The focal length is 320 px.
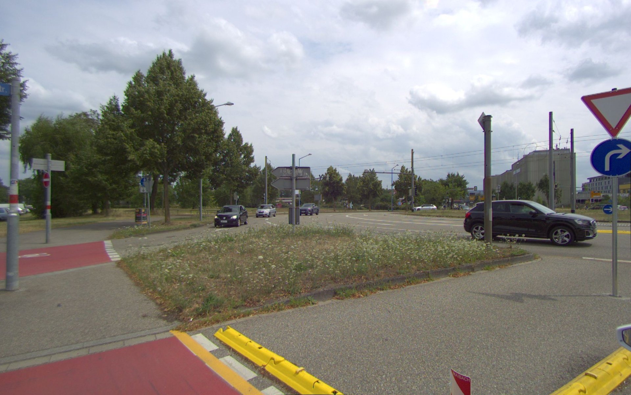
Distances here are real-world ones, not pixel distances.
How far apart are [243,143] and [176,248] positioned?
35.0 m

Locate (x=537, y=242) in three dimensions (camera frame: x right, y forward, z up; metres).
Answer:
(7.57, 11.15, -1.39)

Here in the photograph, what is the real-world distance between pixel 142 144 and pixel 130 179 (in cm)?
1639

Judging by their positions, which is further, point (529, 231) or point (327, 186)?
point (327, 186)

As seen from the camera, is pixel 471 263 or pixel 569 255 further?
pixel 569 255

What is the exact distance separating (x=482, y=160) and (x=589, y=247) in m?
4.34

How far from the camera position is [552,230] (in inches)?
434

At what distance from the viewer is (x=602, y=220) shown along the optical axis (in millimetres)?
18176

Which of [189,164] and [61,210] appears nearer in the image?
[189,164]

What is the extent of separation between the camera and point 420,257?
709 cm

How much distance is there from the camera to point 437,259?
280 inches

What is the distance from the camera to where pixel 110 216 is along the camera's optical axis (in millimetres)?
29516

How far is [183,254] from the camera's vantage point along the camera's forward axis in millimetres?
7746

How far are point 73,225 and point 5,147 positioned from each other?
708 inches

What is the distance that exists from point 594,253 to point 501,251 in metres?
3.10

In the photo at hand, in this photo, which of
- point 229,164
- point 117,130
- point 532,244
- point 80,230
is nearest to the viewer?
point 532,244

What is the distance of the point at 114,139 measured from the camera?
19255 mm

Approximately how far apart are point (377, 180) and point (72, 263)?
6660 centimetres

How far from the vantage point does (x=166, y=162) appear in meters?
23.8

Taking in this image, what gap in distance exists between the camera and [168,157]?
82.2 ft

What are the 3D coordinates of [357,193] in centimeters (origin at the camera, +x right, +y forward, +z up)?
(882, 7228, 145)

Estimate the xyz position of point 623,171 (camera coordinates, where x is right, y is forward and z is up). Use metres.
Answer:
(4.95, 5.25, 0.45)

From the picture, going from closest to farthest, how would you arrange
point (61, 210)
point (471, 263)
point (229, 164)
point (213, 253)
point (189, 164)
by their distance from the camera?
point (471, 263) < point (213, 253) < point (189, 164) < point (61, 210) < point (229, 164)
